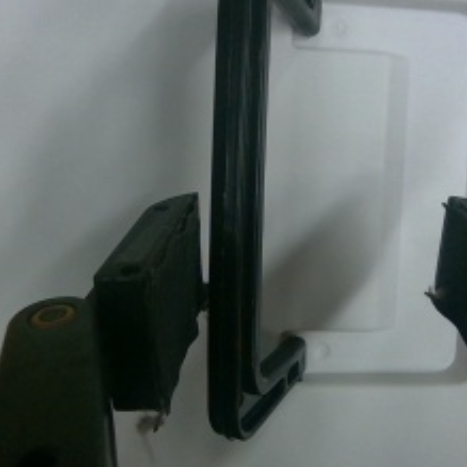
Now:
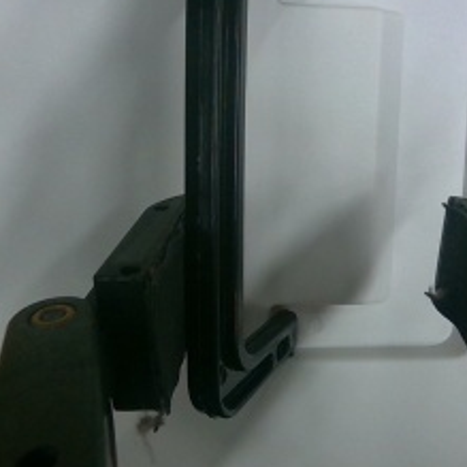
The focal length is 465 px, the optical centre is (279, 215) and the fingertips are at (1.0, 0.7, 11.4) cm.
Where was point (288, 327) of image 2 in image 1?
[298, 352]
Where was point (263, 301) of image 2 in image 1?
[274, 327]
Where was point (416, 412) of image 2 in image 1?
[420, 436]
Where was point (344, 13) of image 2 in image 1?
[354, 57]
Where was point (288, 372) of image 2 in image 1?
[297, 396]
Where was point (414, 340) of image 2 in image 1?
[419, 367]
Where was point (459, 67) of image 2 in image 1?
[461, 105]
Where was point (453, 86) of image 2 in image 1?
[455, 123]
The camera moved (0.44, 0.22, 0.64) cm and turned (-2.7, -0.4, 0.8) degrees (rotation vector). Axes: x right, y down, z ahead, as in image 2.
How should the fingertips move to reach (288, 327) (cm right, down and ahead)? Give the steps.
In image 1: (298, 352)
Lens distortion: small
With the camera's turn undone = (298, 352) rotated by (2.7, 0.4, -0.8) degrees = (303, 328)
Shift in x = 303 - 288 = 15 px
Pixels from centre = 303 - 279 = 24 px
Depth = (focal length * move right - pixels from centre * move ahead) / shift = (465 * 0.44 - 24 * 0.64) / 15 = (204.6 - 15.36) / 15 = 189.24 / 15 = 12.6 cm
Right of the camera = (x - centre x) * depth / focal length = (288 - 279) * 12.6 / 465 = 0.2 cm
Down from the camera = (y - centre y) * depth / focal length = (327 - 215) * 12.6 / 465 = 3.0 cm
Offset = (right, down, depth) - fingertips = (0.2, 3.0, 12.6) - (1.0, 0.7, 11.4) = (-0.8, 2.3, 1.2) cm
Between the fingers? no
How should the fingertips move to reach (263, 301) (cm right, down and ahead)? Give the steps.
In image 1: (274, 327)
Lens distortion: small
With the camera's turn undone = (274, 327) rotated by (2.7, 0.4, -0.8) degrees = (279, 304)
Shift in x = 279 - 263 = 16 px
Pixels from centre = 279 - 279 = 0 px
Depth = (focal length * move right - pixels from centre * move ahead) / shift = (465 * 0.44 - 0 * 0.64) / 16 = (204.6 - 0) / 16 = 204.6 / 16 = 12.8 cm
Right of the camera = (x - centre x) * depth / focal length = (263 - 279) * 12.8 / 465 = -0.4 cm
Down from the camera = (y - centre y) * depth / focal length = (301 - 215) * 12.8 / 465 = 2.4 cm
Offset = (right, down, depth) - fingertips = (-0.4, 2.4, 12.8) - (1.0, 0.7, 11.4) = (-1.4, 1.7, 1.4) cm
Between the fingers? no
